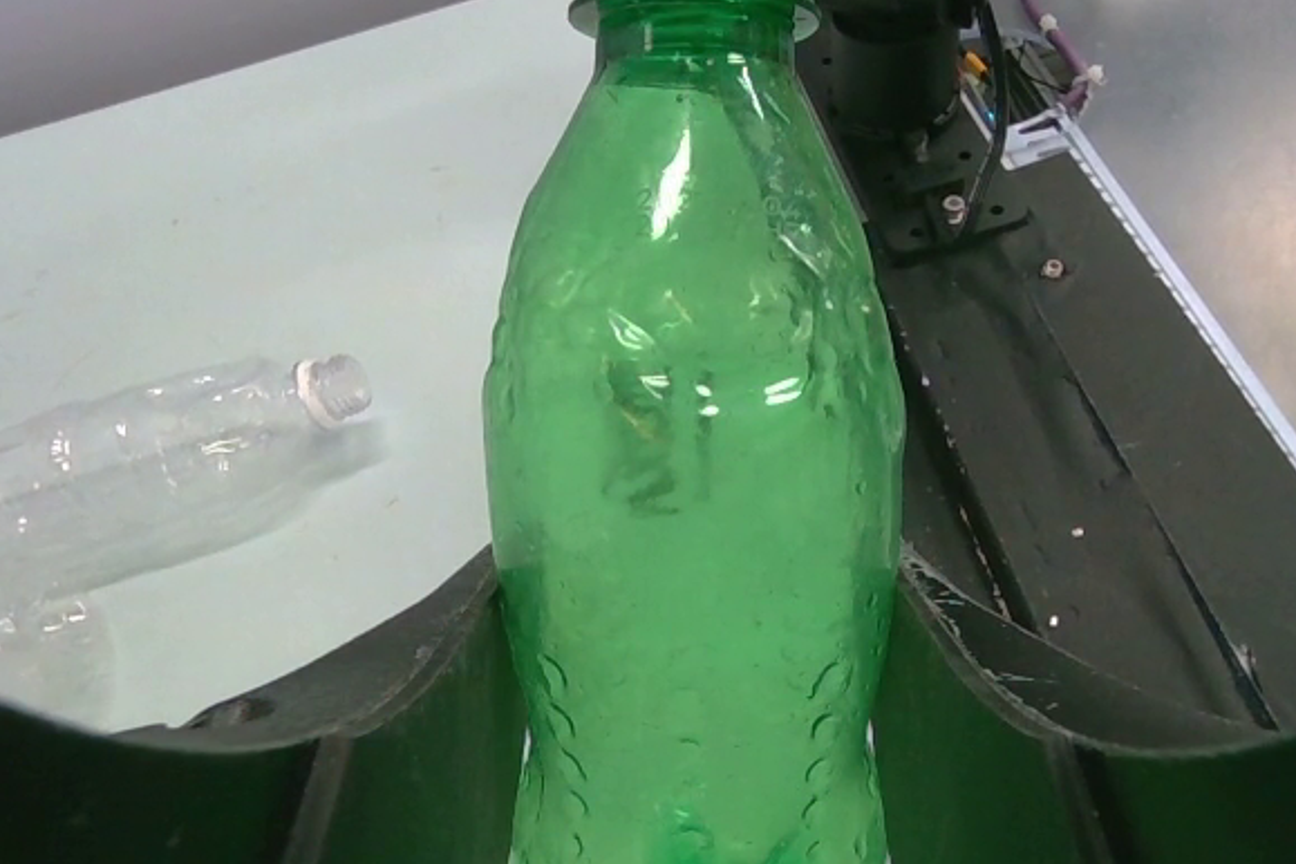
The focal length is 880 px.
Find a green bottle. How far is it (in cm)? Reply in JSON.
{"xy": [695, 392], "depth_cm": 9.9}
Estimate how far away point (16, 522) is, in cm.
41.7
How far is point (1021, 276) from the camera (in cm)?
39.8
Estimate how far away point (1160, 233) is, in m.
0.401
